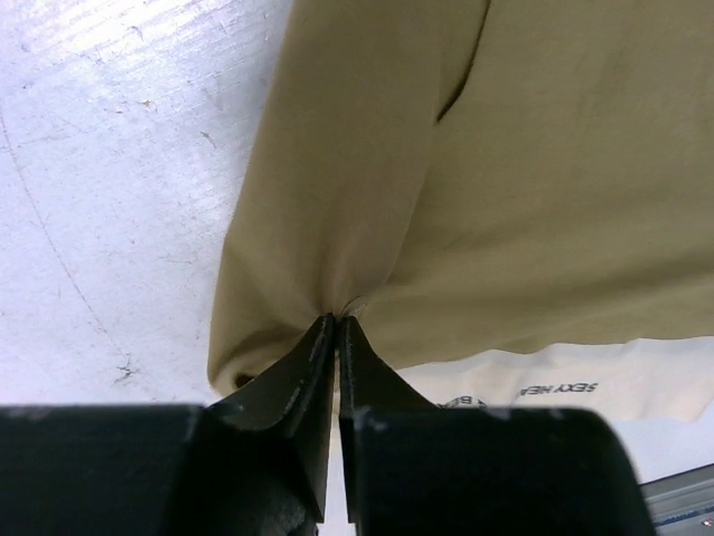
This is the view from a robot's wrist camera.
**Question:** teleop check: sideways distance from claw to the tan cloth at (524,217)? Give it in cm. Answer in JSON. Count right as positive.
**Answer:** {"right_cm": 6.5}

**Question:** Would the tan cloth at (524,217) remain out ahead of the end effector after it moves 2 cm forward? Answer in JSON.
**Answer:** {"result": true}

